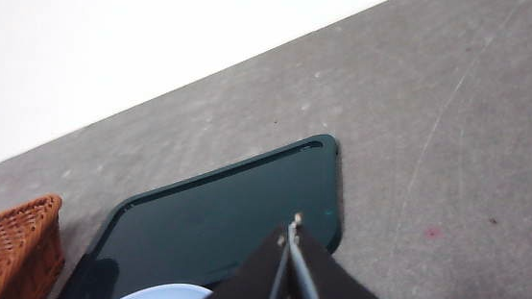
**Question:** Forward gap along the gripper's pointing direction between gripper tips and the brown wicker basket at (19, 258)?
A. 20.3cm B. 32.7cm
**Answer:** A. 20.3cm

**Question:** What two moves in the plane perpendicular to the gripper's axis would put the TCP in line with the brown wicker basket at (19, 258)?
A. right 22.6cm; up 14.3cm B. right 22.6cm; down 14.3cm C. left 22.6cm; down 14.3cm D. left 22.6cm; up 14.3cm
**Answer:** C. left 22.6cm; down 14.3cm

